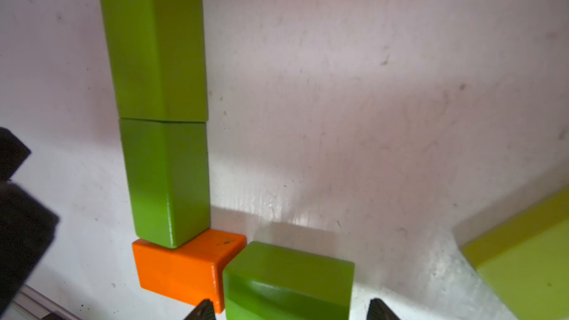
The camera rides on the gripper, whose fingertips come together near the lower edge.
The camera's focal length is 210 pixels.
Q1. Tool tip moves 2 centimeters along its heading. Still short of the end green block at pixel x=289, y=280 afterwards? Answer yes or no.
A1. No.

